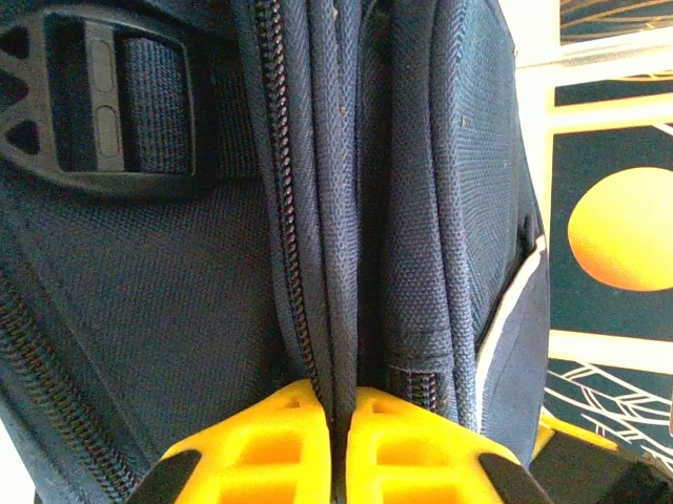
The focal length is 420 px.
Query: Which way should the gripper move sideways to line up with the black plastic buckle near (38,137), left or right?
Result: left
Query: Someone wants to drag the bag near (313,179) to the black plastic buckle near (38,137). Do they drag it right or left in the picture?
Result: left
